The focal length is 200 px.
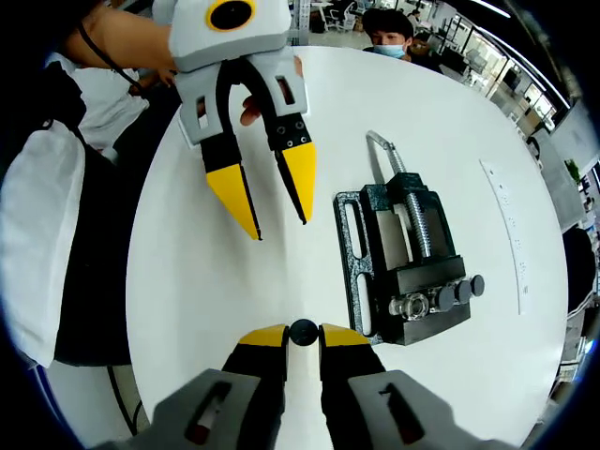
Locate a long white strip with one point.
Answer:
(513, 235)

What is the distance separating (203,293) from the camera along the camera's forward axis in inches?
6.58

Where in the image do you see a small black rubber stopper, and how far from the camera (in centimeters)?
(302, 330), 11.5 centimeters

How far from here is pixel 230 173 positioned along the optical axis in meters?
0.118

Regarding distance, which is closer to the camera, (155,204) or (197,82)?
(197,82)

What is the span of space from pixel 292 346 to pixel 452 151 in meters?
0.366

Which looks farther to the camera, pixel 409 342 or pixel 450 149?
pixel 450 149

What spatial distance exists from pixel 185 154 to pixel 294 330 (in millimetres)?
257

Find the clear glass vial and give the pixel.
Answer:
(410,306)

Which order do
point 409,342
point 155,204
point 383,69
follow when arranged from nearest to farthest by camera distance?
point 409,342 < point 155,204 < point 383,69

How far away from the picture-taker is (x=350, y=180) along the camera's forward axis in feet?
0.696

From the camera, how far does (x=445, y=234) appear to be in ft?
0.617

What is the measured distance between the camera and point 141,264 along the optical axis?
0.172 m

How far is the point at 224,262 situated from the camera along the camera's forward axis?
0.178m

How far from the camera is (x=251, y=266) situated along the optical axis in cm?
17.8

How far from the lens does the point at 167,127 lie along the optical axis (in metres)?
0.252

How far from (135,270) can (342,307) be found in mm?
236

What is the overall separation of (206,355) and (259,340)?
115 mm

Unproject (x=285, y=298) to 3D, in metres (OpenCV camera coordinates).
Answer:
(-0.016, 0.060, 0.169)

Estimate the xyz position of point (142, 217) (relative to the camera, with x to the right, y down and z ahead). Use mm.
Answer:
(-207, -18, 192)
